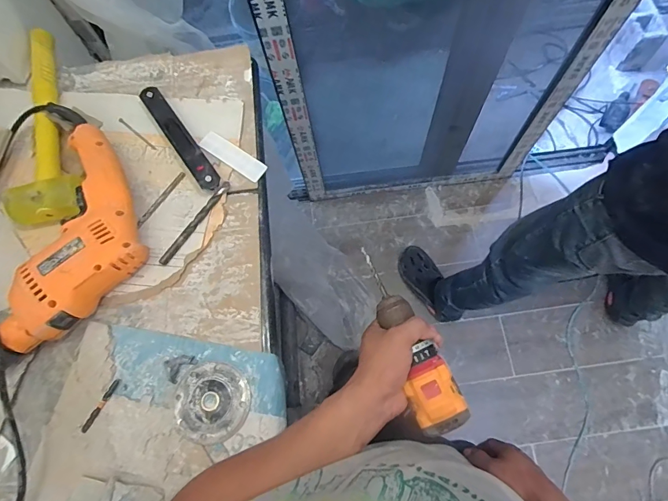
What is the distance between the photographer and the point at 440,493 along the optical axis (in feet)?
1.05

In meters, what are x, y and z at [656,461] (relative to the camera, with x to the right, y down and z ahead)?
(0.963, 0.630, 1.156)

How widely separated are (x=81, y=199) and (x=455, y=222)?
1199mm

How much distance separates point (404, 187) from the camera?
57.62 inches

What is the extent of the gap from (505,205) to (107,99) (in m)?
1.27

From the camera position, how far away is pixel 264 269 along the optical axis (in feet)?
1.63

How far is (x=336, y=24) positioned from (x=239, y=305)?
172.6 centimetres

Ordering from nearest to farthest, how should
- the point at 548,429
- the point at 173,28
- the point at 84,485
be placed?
the point at 84,485
the point at 173,28
the point at 548,429

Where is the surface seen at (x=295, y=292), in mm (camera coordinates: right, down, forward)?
(-124, 134, 1276)

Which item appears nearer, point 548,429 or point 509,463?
point 509,463

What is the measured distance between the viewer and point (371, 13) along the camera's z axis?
6.007 feet

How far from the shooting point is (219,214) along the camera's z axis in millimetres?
513

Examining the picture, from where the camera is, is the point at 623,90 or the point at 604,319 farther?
the point at 623,90

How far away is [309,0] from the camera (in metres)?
1.70

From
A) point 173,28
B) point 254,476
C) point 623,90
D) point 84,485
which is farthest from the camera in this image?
point 623,90

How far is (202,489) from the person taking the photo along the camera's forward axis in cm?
37.5

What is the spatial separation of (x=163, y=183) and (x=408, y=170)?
3.524 ft

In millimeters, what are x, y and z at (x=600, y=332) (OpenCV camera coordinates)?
(871, 269, 1270)

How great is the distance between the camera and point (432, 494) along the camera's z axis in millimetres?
318

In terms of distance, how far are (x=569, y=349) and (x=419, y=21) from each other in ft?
5.22

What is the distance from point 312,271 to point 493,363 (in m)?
0.66

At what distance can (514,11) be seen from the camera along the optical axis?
2.629ft

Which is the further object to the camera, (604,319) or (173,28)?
(604,319)
